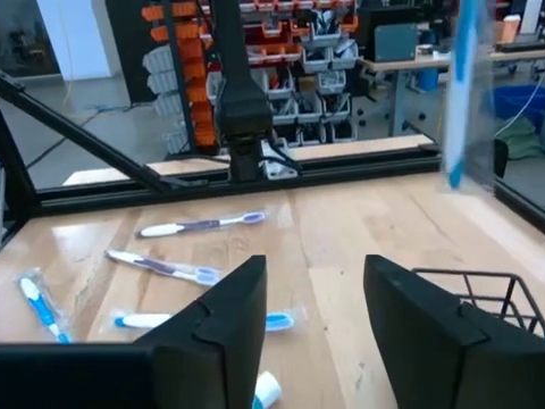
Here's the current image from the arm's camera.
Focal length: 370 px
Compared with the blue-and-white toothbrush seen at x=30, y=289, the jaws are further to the right in the image.
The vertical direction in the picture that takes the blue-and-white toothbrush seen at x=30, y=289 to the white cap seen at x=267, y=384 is down.
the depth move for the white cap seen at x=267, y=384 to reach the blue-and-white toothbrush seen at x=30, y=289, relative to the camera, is farther
